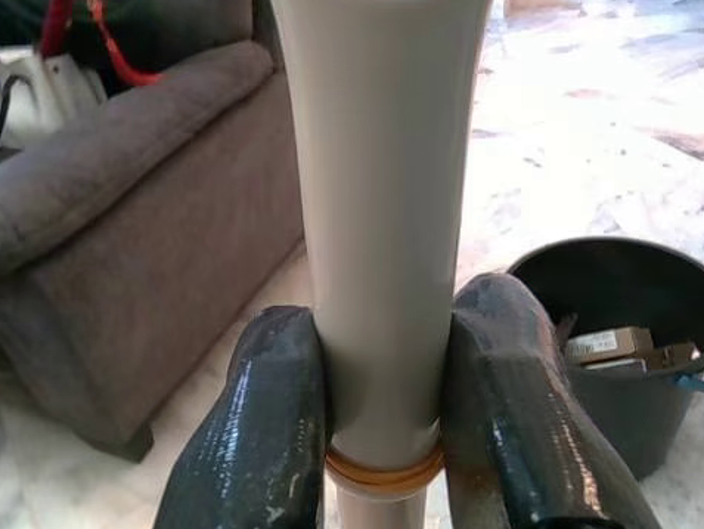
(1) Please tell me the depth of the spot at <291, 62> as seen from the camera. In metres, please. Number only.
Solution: 0.069
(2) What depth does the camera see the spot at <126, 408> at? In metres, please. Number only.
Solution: 0.898
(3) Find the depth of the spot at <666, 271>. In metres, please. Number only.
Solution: 0.802
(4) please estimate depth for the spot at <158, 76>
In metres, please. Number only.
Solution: 0.952
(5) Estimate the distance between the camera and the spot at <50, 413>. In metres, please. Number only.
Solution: 0.925
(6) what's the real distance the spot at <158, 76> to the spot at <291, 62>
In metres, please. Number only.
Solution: 0.971
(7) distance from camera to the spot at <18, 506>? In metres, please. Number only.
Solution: 0.943
